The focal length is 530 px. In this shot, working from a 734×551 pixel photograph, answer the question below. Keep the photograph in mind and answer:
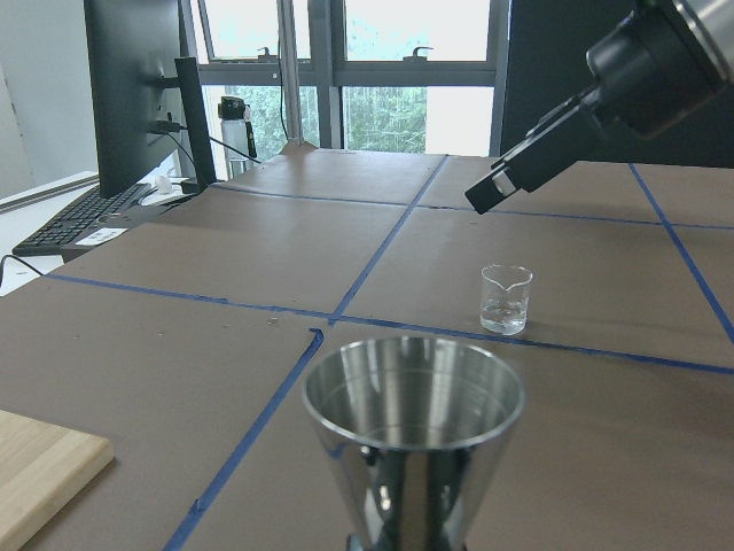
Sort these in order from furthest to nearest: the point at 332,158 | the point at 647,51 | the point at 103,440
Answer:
1. the point at 332,158
2. the point at 103,440
3. the point at 647,51

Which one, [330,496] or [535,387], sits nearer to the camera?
[330,496]

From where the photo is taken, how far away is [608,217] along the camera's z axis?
0.850m

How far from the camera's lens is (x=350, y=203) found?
0.934 meters

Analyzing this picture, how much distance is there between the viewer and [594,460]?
384 millimetres

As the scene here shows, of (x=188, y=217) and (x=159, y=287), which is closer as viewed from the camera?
(x=159, y=287)

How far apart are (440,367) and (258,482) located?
0.217 m

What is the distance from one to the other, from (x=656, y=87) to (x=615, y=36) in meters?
0.044

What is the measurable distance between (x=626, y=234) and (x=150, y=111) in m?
0.855

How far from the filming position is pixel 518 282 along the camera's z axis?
1.737 feet

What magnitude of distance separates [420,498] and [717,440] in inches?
13.45

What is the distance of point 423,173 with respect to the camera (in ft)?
3.641

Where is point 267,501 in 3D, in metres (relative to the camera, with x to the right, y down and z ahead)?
(-0.067, 0.149, 0.356)

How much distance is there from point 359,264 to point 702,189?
692 millimetres

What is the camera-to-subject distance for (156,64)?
3.328 feet

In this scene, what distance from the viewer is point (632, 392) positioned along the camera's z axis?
1.488 ft

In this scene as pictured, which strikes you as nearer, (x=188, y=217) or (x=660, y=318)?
(x=660, y=318)

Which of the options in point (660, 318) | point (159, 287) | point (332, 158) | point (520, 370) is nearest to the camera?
point (520, 370)

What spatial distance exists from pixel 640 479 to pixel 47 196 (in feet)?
4.708

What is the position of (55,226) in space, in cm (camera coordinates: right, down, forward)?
(-64.3, -10.7, 109.7)

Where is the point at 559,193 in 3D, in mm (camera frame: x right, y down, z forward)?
(348, -154, 968)

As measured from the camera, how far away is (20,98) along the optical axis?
1.934 metres

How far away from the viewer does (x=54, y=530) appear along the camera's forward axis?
1.104 ft
